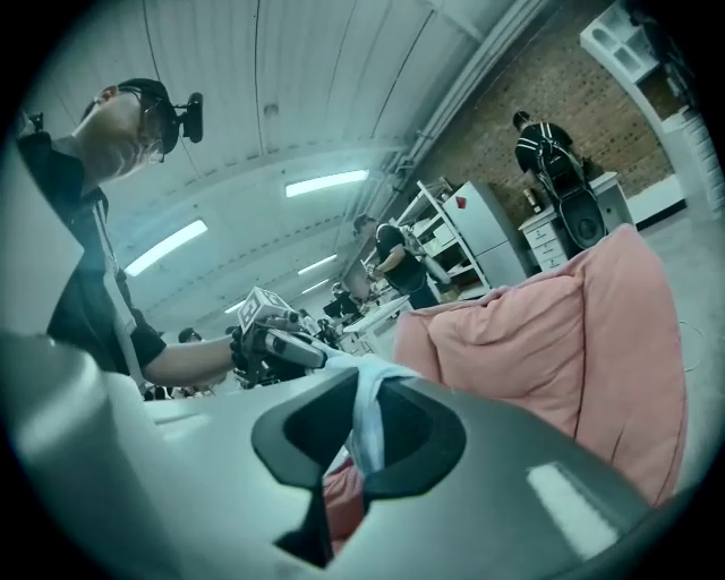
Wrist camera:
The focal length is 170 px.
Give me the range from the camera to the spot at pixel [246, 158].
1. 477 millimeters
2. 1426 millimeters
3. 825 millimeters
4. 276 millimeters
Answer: 2.
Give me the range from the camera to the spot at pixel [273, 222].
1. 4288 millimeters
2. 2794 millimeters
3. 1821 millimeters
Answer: 2.
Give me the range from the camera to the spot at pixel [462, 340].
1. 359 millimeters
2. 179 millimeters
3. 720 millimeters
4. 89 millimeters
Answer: 1.
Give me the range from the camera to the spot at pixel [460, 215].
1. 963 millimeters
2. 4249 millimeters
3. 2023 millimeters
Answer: 3.
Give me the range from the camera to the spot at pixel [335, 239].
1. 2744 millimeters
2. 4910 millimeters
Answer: 2.
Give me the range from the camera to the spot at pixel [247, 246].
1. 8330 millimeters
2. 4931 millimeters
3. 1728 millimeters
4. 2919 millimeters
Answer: 4.
